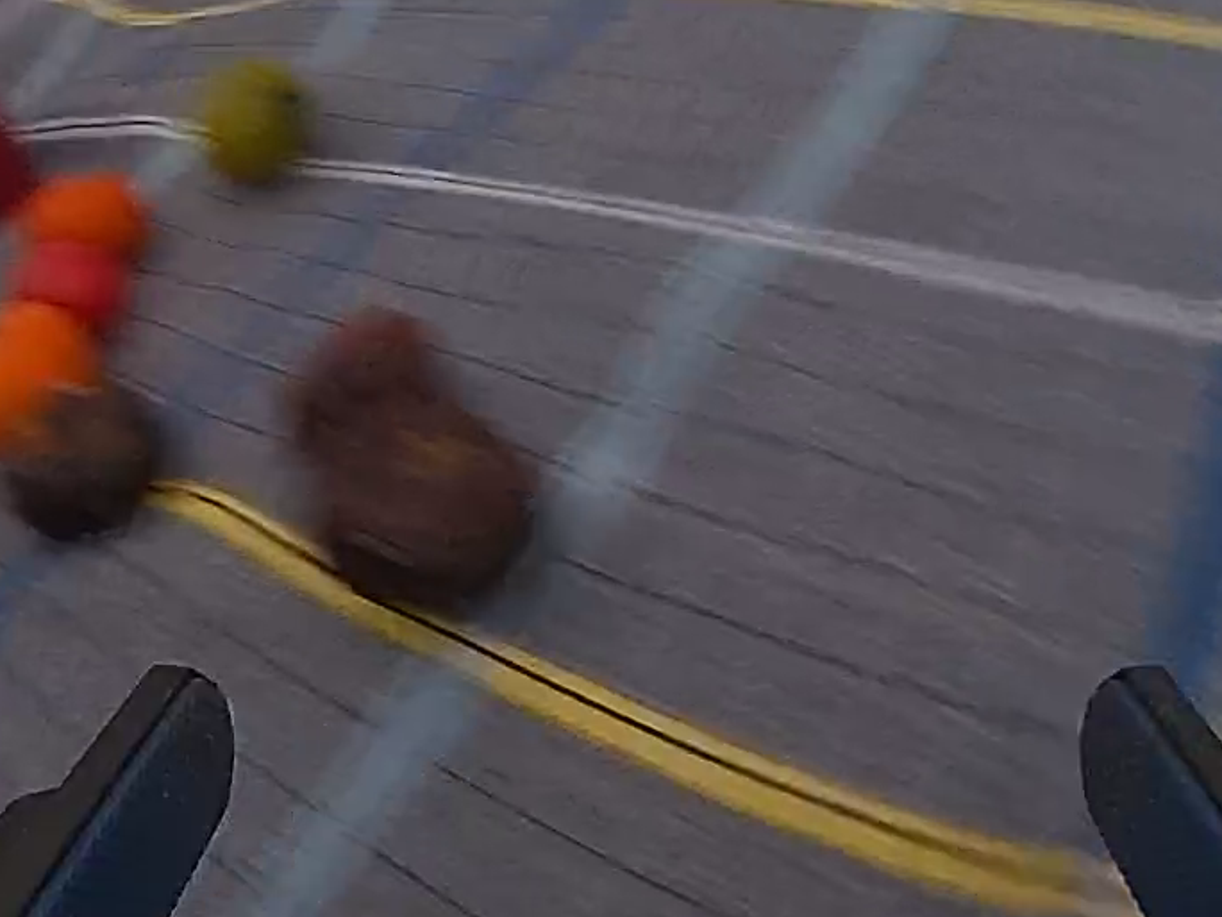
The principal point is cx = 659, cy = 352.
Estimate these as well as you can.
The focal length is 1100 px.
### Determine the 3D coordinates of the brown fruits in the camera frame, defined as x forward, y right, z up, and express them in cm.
(17.4, -3.9, -1.5)

